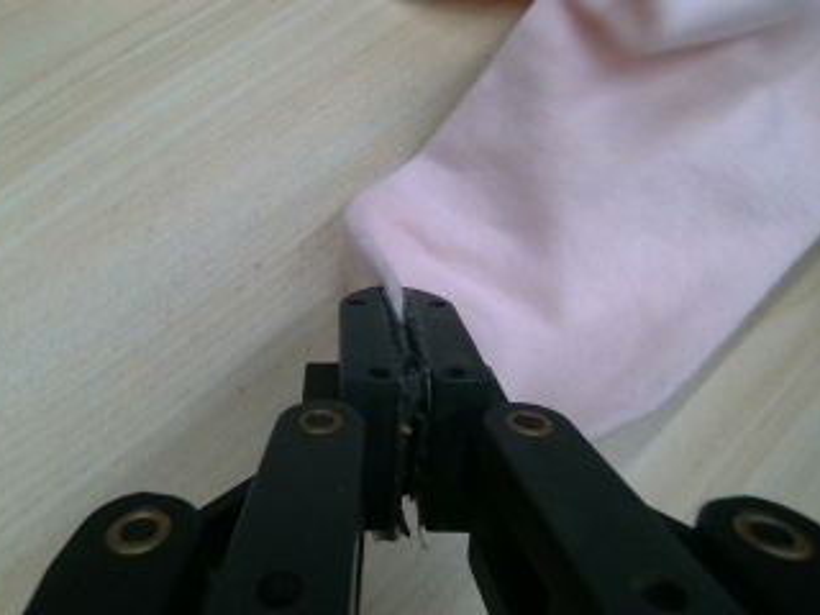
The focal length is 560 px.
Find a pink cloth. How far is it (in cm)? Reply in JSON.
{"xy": [657, 147], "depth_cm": 14.2}
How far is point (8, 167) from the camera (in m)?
0.131
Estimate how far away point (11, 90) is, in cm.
13.7
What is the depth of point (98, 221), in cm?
12.9
